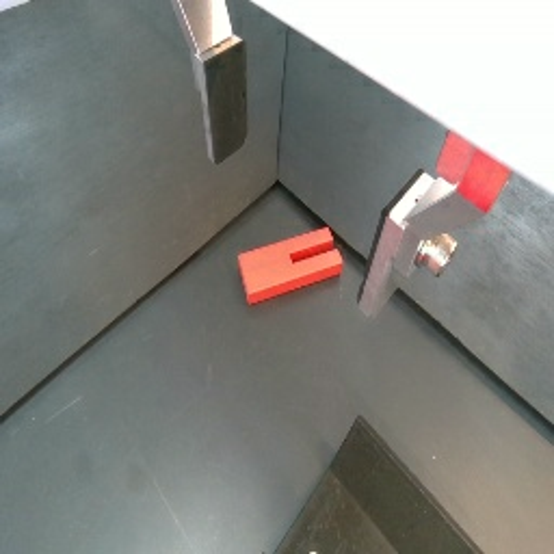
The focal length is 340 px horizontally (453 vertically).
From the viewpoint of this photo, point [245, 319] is 13.0 in away.
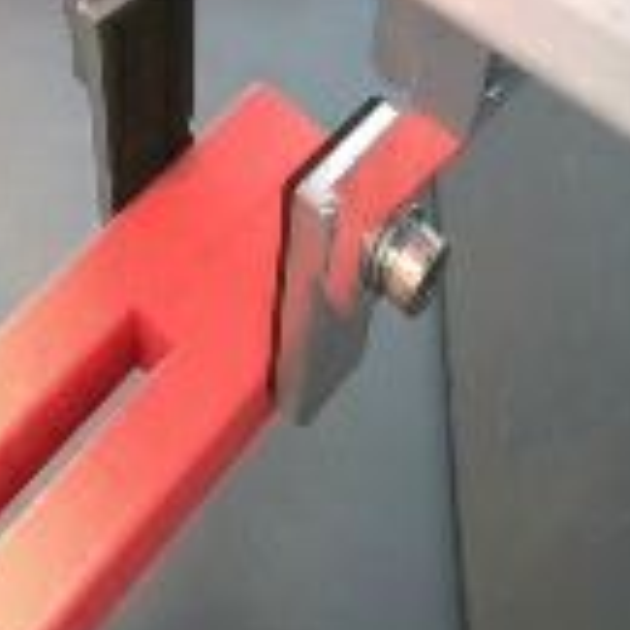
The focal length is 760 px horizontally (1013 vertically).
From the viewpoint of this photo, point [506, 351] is 10.3 in away.
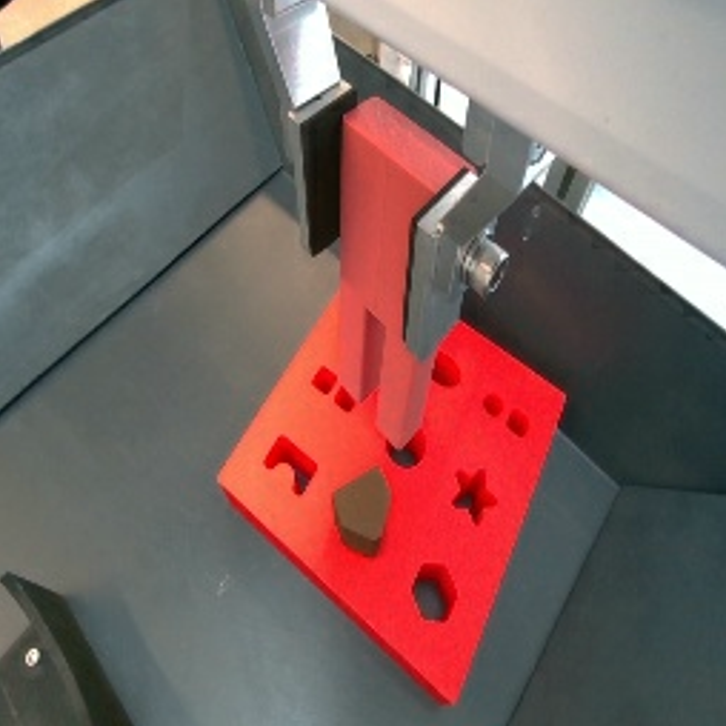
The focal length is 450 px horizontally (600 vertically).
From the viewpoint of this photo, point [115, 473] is 16.9 in away.
